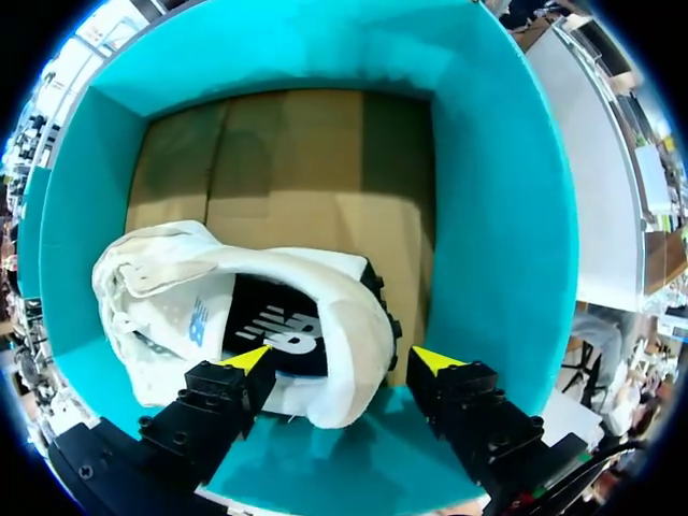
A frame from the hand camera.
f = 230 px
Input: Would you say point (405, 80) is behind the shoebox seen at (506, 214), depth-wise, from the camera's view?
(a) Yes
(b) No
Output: (a) Yes
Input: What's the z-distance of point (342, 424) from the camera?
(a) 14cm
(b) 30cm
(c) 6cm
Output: (c) 6cm
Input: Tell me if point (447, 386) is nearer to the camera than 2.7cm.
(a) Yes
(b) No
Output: (b) No
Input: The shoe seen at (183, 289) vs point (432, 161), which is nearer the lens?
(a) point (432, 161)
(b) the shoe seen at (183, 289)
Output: (b) the shoe seen at (183, 289)
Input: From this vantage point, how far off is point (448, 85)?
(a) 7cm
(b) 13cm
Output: (b) 13cm
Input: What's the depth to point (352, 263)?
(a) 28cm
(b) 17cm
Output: (b) 17cm
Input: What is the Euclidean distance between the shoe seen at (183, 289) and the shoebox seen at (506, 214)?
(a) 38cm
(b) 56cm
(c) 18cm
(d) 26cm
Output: (c) 18cm
